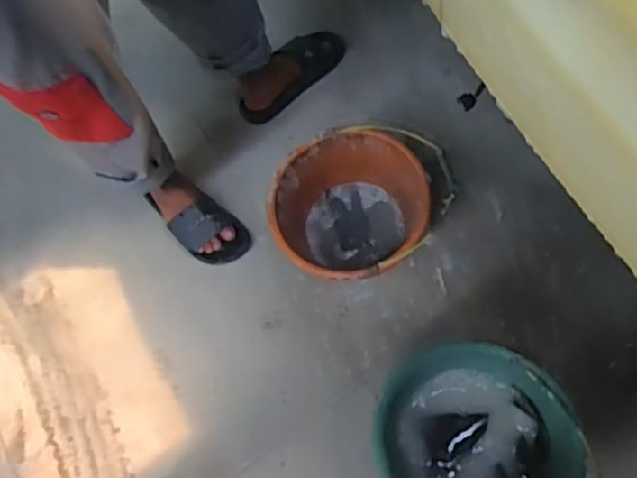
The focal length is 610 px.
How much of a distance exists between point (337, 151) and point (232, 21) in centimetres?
29.2

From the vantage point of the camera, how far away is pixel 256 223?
1246mm

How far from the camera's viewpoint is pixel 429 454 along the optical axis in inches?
39.97

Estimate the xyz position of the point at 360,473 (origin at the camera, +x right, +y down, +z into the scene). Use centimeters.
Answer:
(8.0, 41.4, 112.6)

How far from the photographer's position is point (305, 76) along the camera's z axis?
1335 mm

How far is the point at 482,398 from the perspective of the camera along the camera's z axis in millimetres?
1036

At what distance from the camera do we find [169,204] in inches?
48.47

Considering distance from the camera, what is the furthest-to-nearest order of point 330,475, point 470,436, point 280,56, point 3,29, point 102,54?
point 280,56
point 330,475
point 470,436
point 102,54
point 3,29

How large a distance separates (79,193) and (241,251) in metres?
0.324

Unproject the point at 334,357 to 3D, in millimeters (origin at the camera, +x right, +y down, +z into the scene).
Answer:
(35, 218, 1167)

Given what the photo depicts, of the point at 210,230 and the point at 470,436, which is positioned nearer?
the point at 470,436

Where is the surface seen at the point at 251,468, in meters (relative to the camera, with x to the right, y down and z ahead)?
(-0.113, 0.403, 1.139)

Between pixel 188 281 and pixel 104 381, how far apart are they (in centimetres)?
23.2

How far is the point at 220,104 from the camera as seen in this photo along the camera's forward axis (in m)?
1.349

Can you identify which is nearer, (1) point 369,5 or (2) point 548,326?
(2) point 548,326

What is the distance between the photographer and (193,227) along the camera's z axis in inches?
47.05

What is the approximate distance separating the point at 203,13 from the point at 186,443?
75.7 centimetres

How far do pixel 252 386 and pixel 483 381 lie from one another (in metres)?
0.423

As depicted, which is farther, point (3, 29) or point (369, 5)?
point (369, 5)

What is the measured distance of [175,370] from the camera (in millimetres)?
1204

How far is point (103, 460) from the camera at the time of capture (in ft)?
3.829

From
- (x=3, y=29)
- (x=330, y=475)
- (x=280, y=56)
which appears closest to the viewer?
(x=3, y=29)

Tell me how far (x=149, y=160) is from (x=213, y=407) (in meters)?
0.474
